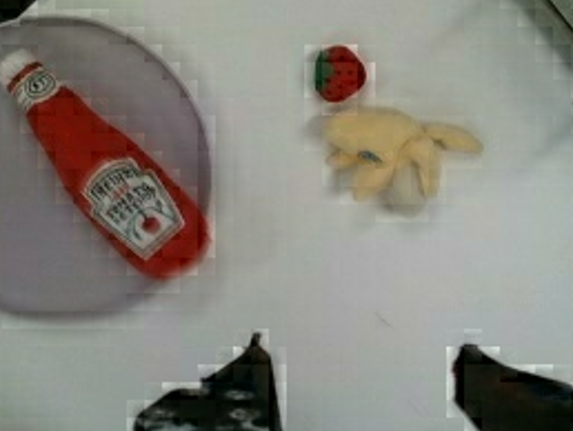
**Question:** Which way, right or left in the image, would the small strawberry near <338, 72> be shoved if the red ketchup near <103, 189> were pushed straight into it?
**Answer:** right

**Question:** Suppose the small strawberry near <338, 72> slid a tiny bit left within the picture. Would its on-screen distance from the red ketchup near <103, 189> grow?
**Answer:** no

